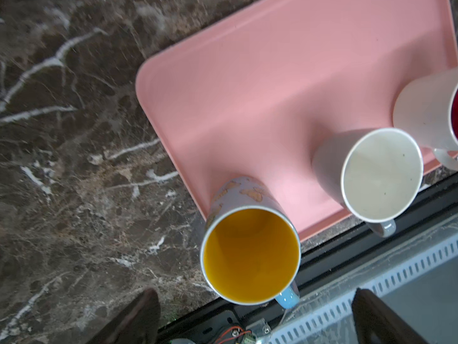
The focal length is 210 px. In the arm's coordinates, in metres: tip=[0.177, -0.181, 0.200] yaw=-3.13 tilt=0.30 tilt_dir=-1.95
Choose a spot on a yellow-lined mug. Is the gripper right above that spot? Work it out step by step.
Yellow-lined mug: pixel (245, 229)
Where the gripper would land: (237, 193)
Offset right in the picture ≈ 0.011 m
Offset up in the picture ≈ -0.046 m
Picture right, in the arm's axes = (cos(yaw), sin(yaw)) = (cos(-3.13), sin(-3.13)) = (-1.000, -0.012)
Picture up, in the arm's axes = (-sin(yaw), cos(yaw)) = (0.012, -1.000)
Move = offset right · picture right + offset up · picture up = 0.011 · (-1.000, -0.012) + (-0.046) · (0.012, -1.000) = (-0.012, 0.046) m
Target = tip + move = (0.177, -0.181) + (-0.012, 0.046) = (0.165, -0.135) m
Distance to move = √((-0.012)² + 0.046²) = 0.048 m
Lined up (within 0.02 m)? 0.048 ≥ 0.02, so no
